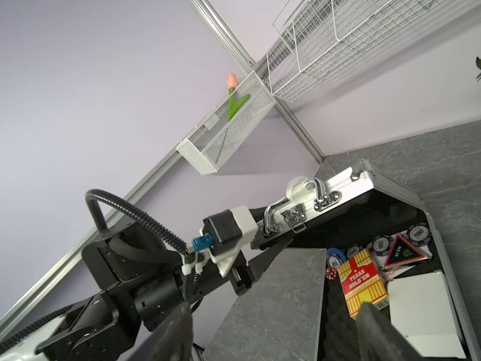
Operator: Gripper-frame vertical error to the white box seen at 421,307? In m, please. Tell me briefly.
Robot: The gripper should go 0.144 m down.
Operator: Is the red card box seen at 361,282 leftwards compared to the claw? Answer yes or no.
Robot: No
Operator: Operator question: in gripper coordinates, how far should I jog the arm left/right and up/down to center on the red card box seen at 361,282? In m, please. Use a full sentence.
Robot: It's 0.130 m to the right and 0.180 m down in the gripper's frame.
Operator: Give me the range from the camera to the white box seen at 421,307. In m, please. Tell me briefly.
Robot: Maybe 0.262 m.
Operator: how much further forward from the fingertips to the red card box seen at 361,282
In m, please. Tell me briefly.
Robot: About 0.183 m.
